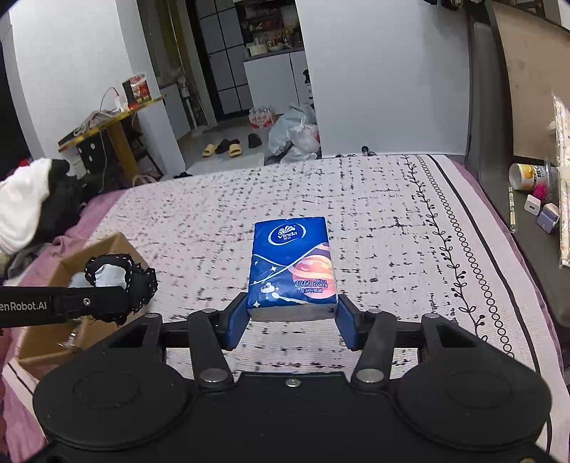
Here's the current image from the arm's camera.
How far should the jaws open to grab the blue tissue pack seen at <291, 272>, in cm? About 4.5cm across.
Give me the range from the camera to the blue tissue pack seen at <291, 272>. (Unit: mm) 140mm.
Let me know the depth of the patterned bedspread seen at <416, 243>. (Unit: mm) The camera is 345mm from the patterned bedspread seen at <416, 243>.
